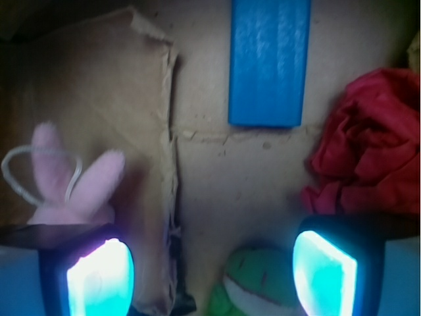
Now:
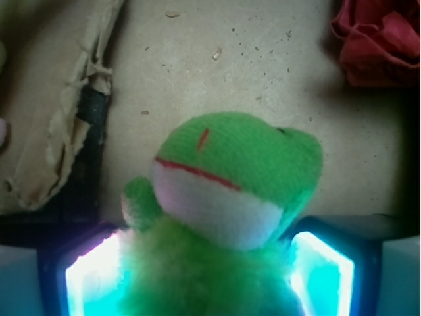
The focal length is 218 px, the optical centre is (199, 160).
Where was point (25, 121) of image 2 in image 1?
[139, 246]
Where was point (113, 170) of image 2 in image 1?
[189, 264]
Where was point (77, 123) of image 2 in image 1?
[172, 260]
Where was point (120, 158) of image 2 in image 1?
[192, 258]
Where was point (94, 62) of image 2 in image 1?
[171, 224]
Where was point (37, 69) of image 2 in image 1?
[138, 217]
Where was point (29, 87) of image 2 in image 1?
[136, 228]
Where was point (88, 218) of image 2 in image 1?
[181, 289]
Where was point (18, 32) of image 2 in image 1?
[119, 195]
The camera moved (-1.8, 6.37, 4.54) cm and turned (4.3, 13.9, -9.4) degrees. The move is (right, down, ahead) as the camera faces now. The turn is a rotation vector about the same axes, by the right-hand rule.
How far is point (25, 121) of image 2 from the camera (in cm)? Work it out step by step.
Match in image 1: (139, 246)
Lens distortion: too large to triangulate
Depth ≈ 6.6 cm
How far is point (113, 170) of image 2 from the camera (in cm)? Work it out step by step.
Match in image 1: (189, 264)
Lens distortion: small
With the camera's turn undone = (189, 264) rotated by (-4.3, -13.9, 9.4) degrees = (113, 283)
Disparity in y = 283 - 170 = 113 px
Pixels from centre = 283 - 160 = 123 px
Depth = (focal length · move down - pixels from centre · move ahead) / disparity = (218 · 6.37 - 123 · 4.54) / 113 = (1388.66 - 558.42) / 113 = 830.24 / 113 = 7.3 cm
